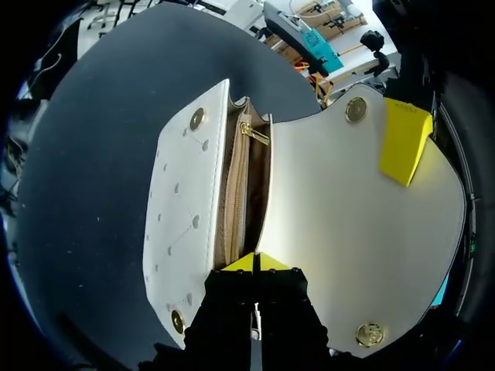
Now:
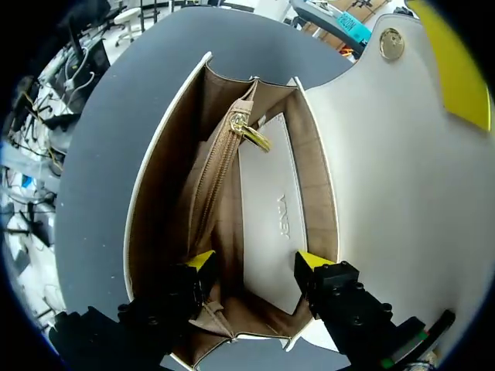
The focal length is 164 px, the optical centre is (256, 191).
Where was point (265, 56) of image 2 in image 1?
[228, 68]
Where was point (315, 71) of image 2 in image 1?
[270, 86]
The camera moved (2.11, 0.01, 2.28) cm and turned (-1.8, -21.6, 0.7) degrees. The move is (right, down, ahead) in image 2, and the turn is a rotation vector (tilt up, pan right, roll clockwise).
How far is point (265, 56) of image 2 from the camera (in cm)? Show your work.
Same point in image 1: (228, 68)
Lens distortion: too large to triangulate
Depth ≈ 24.6 cm
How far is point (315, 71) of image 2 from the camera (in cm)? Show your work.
Same point in image 1: (270, 86)
Lens distortion: too large to triangulate
Depth ≈ 28.9 cm
